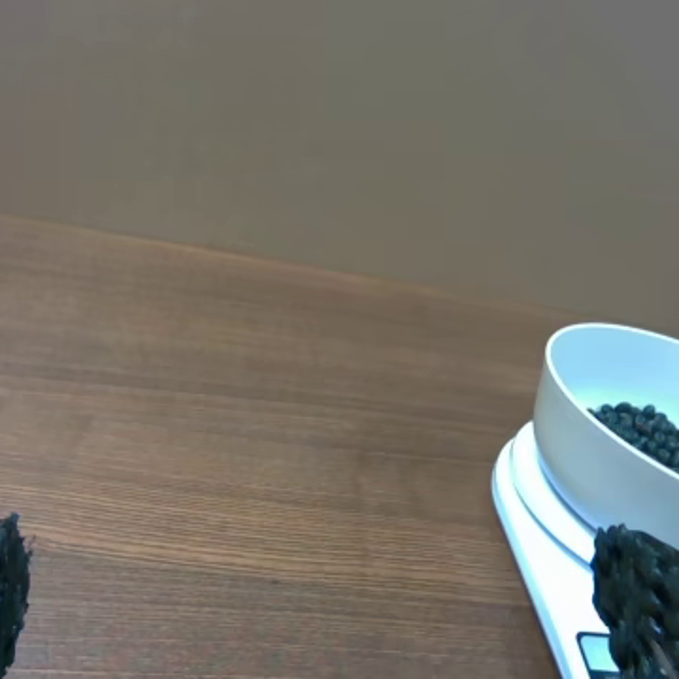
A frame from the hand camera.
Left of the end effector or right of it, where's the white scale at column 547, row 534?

Right

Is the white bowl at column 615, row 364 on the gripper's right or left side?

Right

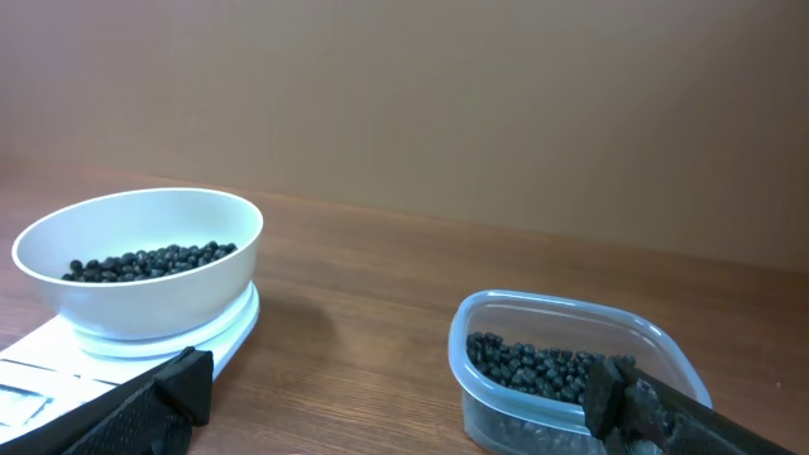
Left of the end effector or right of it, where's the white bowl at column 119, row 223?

Left

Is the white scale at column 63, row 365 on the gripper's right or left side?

Left

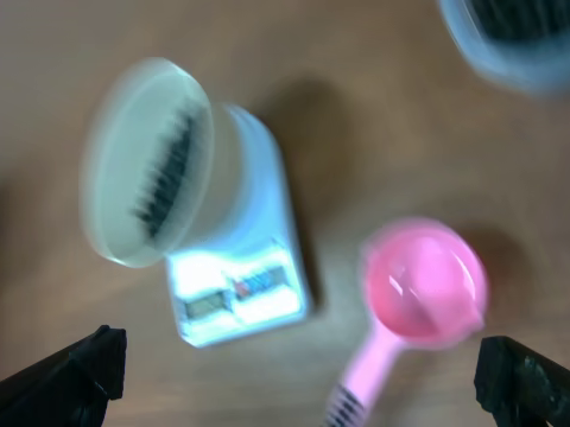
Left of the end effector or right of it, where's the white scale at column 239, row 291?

Left

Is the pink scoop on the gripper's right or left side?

Right

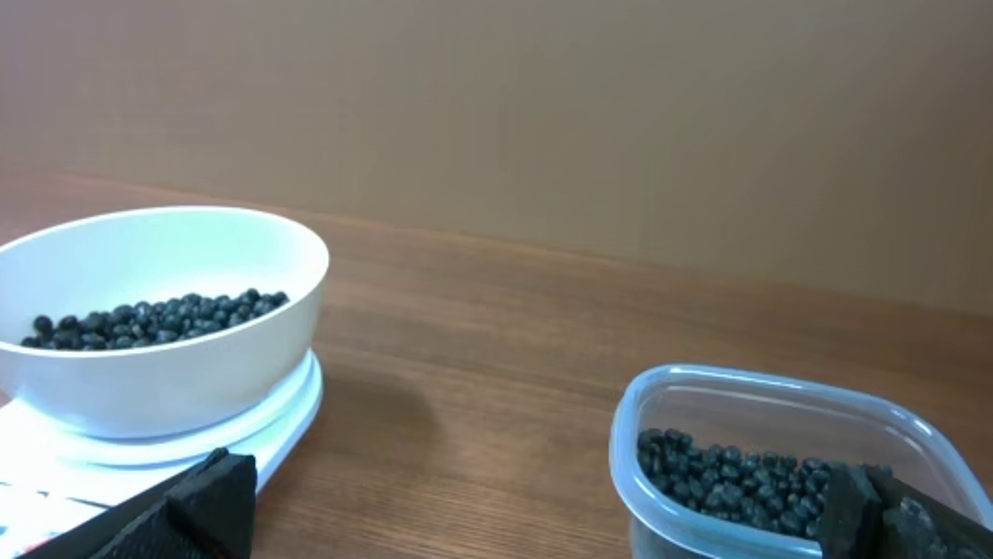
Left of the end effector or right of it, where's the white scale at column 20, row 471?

Left

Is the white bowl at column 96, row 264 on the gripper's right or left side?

Left

